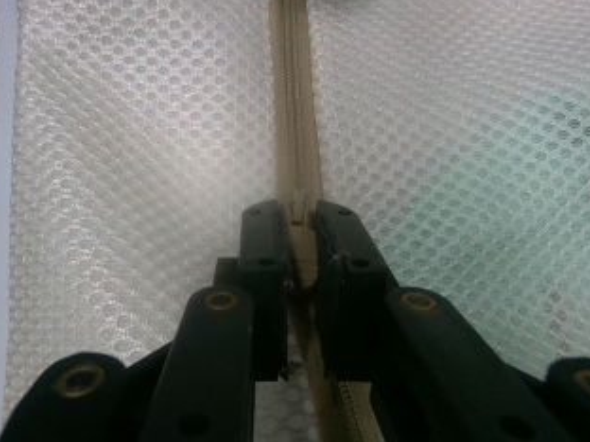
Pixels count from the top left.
Input: distance camera pixel (53, 180)
A: 17.1 cm
B: 26.6 cm
C: 7.1 cm
D: 11.0 cm
Output: D: 11.0 cm
Input: Along the viewing direction, how far away is pixel (19, 261)?
A: 22.7 cm
B: 5.0 cm
C: 10.7 cm
Output: C: 10.7 cm
Input: Is pixel (227, 89) less than 8 cm out from the lens?
A: Yes
B: No
Output: B: No
Input: Find the distance between pixel (218, 312) and the camera.
A: 10.7 cm
B: 6.5 cm
Output: B: 6.5 cm
Input: Please tell me the depth of pixel (195, 93) as seen from the camera.
A: 12.2 cm
B: 5.8 cm
Output: A: 12.2 cm
Input: Please report the distance between the lens and pixel (562, 312).
A: 7.4 cm
B: 12.8 cm
Output: B: 12.8 cm
Input: Camera-to-pixel (483, 301) range?
A: 12.8 cm
B: 7.4 cm
C: 4.2 cm
Output: A: 12.8 cm
Input: Between pixel (227, 89) and pixel (562, 312), what's the distance?
A: 11.9 cm
B: 7.9 cm
C: 5.2 cm
D: 3.4 cm
Output: A: 11.9 cm
